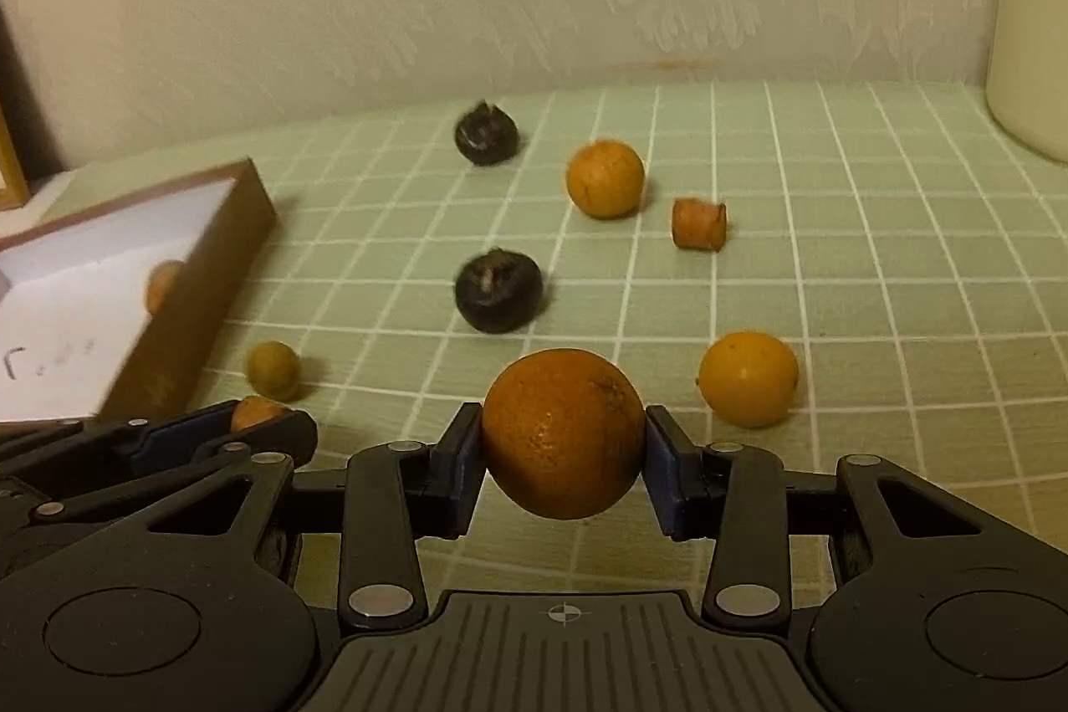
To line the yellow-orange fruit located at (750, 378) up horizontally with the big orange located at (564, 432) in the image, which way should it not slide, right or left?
Right
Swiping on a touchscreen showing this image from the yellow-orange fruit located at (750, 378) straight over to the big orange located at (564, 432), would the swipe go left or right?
Left
